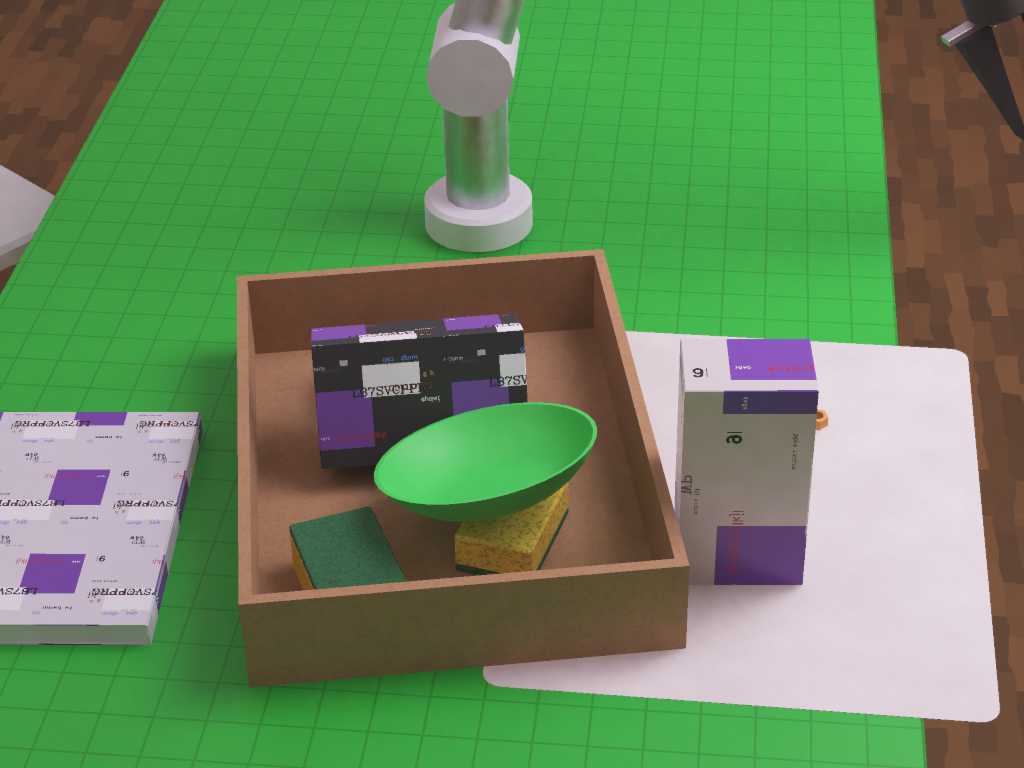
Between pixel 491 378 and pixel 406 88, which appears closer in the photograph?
pixel 491 378

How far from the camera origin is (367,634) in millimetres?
1403

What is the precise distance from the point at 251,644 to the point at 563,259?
18.57 inches

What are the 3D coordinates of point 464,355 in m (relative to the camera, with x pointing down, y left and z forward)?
(-0.021, 0.035, 1.560)

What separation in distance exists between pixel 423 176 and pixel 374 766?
0.757 m

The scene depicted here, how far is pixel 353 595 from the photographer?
138.2cm

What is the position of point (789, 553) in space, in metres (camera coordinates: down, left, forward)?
(0.119, -0.196, 1.476)

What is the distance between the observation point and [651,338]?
1748mm

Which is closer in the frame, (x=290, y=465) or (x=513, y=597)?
(x=513, y=597)

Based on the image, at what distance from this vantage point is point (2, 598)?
1.470 meters

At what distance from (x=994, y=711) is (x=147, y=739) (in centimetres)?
56.1

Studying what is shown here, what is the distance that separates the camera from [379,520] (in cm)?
155.6

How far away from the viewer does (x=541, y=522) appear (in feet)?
4.917

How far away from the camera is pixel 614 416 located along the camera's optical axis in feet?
5.432

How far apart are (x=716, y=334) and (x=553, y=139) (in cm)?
36.1

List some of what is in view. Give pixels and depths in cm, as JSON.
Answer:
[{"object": "bowl", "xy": [487, 461], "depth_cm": 155.1}]

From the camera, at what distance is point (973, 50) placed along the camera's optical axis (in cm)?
172.7

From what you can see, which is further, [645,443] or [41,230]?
[41,230]
